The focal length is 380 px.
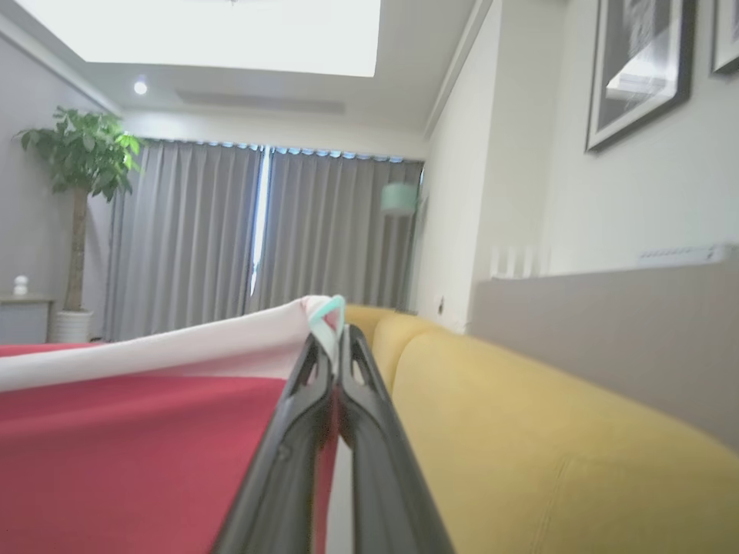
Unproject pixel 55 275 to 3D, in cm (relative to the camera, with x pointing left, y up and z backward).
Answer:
(256.0, 2.6, -284.9)

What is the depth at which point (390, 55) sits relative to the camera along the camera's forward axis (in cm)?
264.5

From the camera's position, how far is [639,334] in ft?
2.31

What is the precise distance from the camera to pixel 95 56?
2.69 m

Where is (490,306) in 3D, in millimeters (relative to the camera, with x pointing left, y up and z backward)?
(-456, -116, -1488)

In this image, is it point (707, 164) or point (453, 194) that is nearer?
point (707, 164)

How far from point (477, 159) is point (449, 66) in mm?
1188

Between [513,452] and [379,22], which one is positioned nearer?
[513,452]

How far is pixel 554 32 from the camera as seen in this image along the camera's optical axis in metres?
1.76

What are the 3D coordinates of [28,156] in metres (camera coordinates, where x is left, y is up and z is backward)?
(2.458, 0.885, -2.537)

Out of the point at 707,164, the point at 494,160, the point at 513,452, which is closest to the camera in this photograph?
the point at 513,452

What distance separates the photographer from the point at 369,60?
2.64 m

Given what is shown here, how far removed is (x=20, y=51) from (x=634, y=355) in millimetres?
3740

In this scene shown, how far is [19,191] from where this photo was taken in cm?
248.0

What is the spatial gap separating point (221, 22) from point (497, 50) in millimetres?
1669

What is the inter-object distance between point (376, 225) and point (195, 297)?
1.85 metres

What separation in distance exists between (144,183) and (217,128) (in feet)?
2.90

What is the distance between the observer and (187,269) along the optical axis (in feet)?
11.52

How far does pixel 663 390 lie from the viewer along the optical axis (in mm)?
622

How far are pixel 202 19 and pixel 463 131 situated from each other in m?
1.72

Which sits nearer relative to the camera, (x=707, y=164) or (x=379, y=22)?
(x=707, y=164)

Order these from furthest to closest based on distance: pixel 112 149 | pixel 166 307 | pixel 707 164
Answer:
1. pixel 166 307
2. pixel 112 149
3. pixel 707 164

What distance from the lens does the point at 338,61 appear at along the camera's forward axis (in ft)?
8.76
